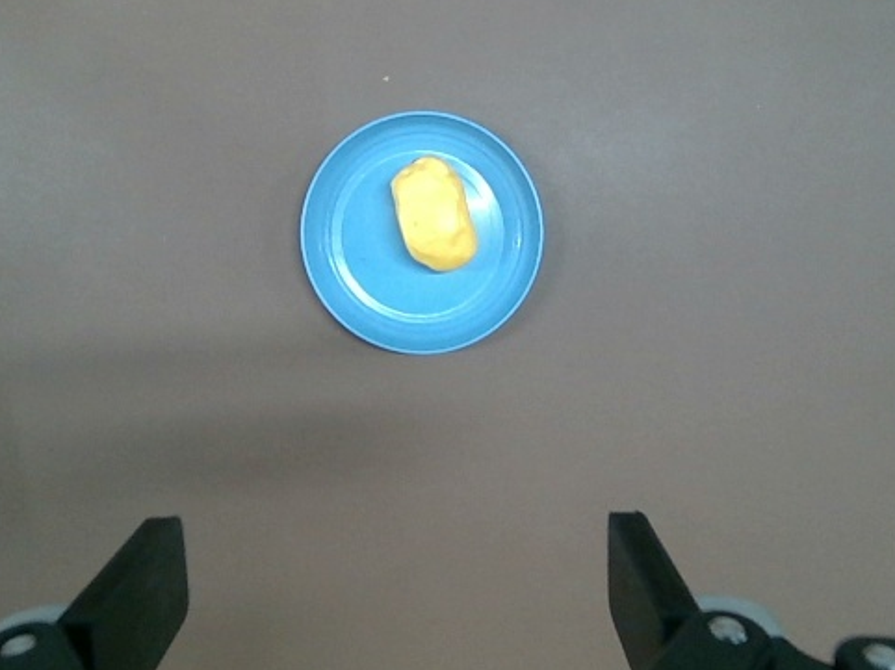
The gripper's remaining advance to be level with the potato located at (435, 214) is 0.410 m.
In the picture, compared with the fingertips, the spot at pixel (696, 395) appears higher.
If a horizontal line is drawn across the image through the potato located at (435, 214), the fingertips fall below it.
